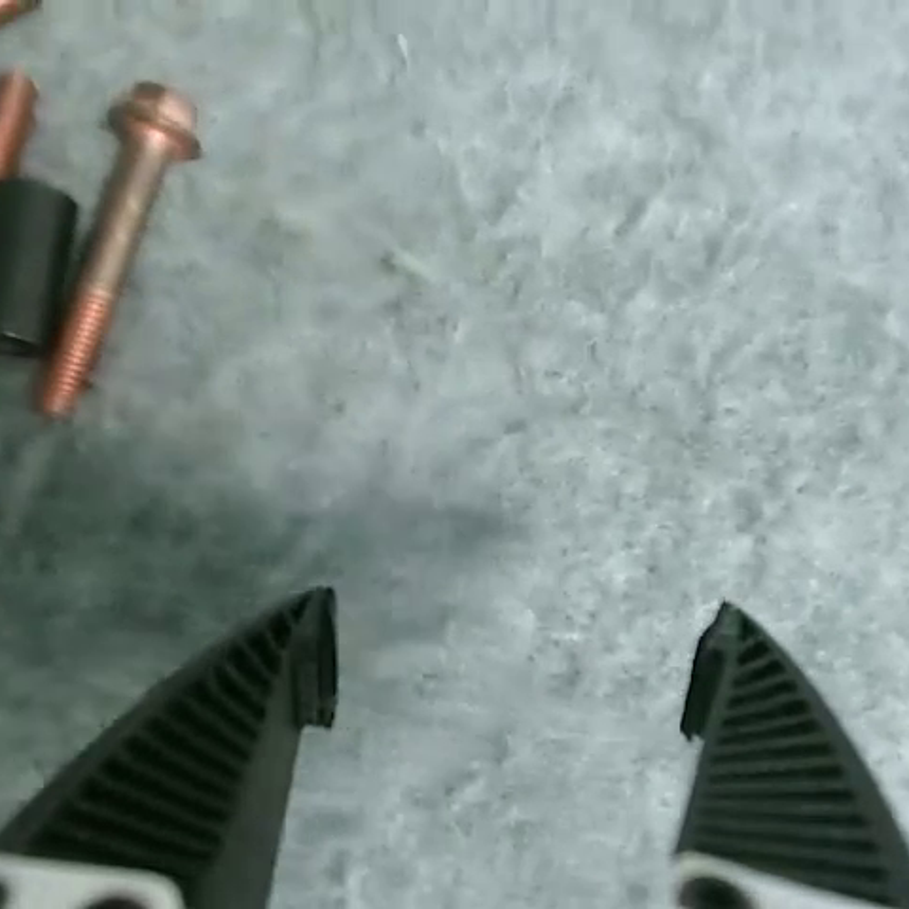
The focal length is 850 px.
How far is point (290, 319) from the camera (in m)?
0.185
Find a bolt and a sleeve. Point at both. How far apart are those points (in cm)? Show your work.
Bolt: pixel (118, 247), depth ≈ 18.4 cm
Sleeve: pixel (17, 264), depth ≈ 17.8 cm
Gap across the image ≈ 1.9 cm
Depth gap = 18.4 − 17.8 = 0.6 cm
Total distance = √(gap across the image² + depth gap²) = √(1.9² + 0.6²) = 2.0 cm
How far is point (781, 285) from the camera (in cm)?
18.5
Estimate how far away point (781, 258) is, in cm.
18.6
